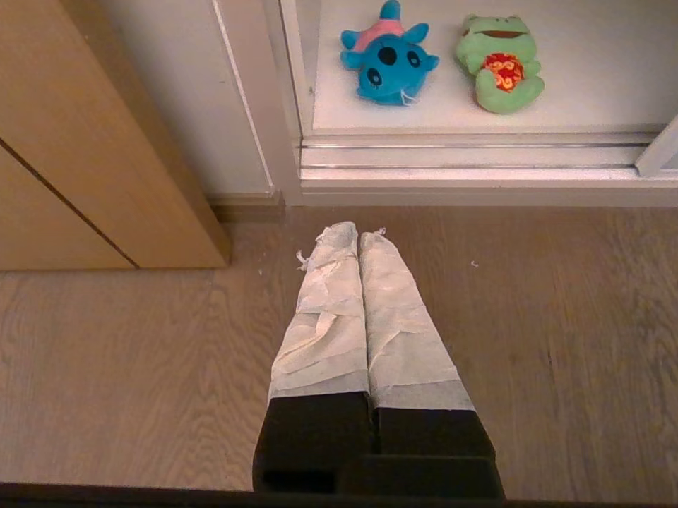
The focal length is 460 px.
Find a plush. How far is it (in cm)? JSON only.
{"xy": [385, 53], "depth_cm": 79.0}
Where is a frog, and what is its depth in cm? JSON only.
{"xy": [496, 48], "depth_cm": 77.1}
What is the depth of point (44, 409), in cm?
75.5
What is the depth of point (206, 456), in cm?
70.0
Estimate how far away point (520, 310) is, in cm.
75.0
